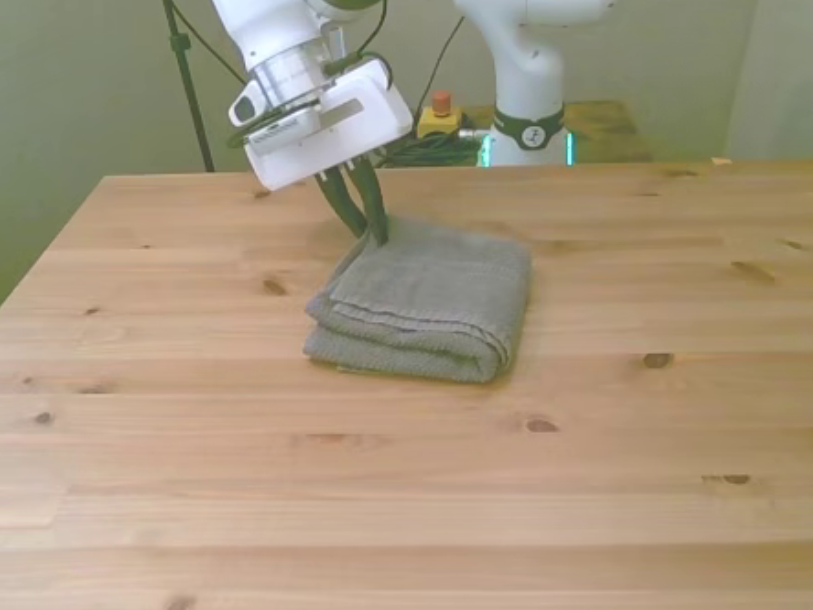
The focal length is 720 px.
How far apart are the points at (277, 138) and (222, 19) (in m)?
0.135
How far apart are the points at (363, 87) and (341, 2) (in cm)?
8.3
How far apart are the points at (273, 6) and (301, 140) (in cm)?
14.0
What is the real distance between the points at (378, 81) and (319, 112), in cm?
7.6
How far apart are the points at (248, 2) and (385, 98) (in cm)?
16.2
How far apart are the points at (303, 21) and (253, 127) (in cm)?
12.8
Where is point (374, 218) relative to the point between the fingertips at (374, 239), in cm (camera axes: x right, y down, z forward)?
0.2, -2.2, -2.4
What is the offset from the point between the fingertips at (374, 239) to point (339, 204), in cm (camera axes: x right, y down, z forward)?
-3.7, -3.8, -1.2
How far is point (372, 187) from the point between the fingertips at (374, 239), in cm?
6.3
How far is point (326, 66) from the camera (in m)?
0.740
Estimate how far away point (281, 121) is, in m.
0.774
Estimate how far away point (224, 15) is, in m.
0.723
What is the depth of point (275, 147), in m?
0.793
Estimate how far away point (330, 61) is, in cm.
75.1
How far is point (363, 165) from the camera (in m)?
0.763
